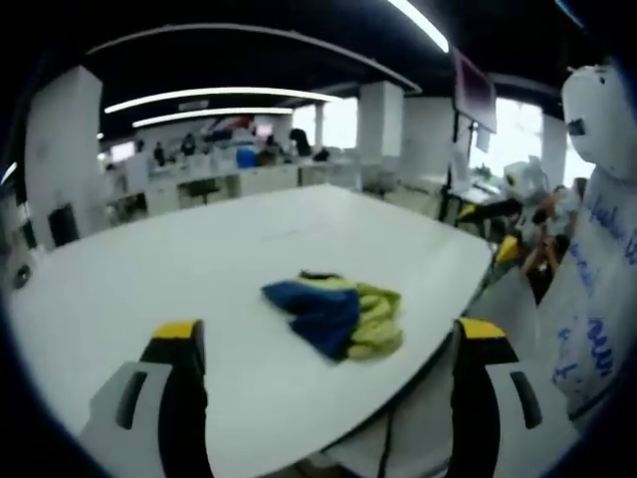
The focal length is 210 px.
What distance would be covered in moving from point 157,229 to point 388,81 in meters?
4.911

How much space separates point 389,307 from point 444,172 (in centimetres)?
496.0

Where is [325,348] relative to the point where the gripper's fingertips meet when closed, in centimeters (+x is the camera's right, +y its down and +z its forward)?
(0.1, 13.7, 18.9)

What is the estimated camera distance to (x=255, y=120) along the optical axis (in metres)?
5.991

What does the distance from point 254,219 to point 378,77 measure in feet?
15.435

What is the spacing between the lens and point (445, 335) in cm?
34.0

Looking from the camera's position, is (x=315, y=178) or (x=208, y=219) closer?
(x=208, y=219)

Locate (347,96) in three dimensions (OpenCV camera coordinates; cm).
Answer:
(59.2, -385.0, 502.3)

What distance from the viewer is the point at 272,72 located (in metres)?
3.594

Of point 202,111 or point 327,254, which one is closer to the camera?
point 327,254

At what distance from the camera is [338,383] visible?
10.34 inches

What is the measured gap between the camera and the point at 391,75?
3165 millimetres

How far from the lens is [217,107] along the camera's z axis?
5033 millimetres

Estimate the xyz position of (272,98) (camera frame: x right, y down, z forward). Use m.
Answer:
(-1.723, -4.285, 5.559)

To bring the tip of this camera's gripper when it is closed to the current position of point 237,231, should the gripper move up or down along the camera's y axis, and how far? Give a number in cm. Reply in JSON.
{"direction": "up", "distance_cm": 5.9}

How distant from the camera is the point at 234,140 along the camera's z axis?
17.882 feet

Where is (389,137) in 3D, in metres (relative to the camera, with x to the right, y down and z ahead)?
(1.388, -2.111, 4.200)

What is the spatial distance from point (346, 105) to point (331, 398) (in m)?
6.306

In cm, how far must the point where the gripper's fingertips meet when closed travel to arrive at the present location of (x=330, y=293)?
25.1

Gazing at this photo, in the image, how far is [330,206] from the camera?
1057 mm

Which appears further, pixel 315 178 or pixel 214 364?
pixel 315 178

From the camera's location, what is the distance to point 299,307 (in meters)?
0.379

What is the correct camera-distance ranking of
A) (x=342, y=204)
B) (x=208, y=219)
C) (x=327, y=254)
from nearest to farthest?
1. (x=327, y=254)
2. (x=208, y=219)
3. (x=342, y=204)

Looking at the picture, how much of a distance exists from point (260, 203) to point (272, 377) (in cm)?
92.4

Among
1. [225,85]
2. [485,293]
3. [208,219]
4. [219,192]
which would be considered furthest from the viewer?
[225,85]

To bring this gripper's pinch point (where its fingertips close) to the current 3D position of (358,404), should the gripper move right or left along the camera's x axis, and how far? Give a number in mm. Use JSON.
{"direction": "right", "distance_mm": 49}

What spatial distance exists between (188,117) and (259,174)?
5.162 metres
